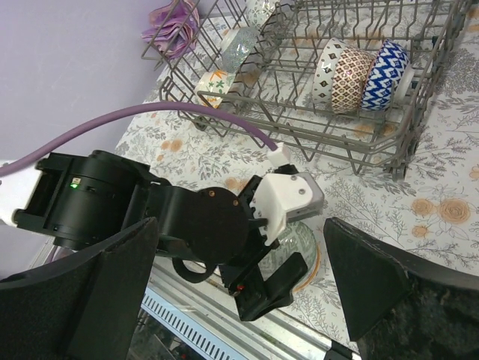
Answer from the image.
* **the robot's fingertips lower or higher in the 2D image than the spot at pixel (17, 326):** higher
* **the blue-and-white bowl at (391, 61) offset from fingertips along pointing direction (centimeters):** 33.0
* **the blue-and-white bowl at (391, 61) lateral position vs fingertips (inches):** 8.6 right
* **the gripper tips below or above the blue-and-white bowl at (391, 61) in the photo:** below
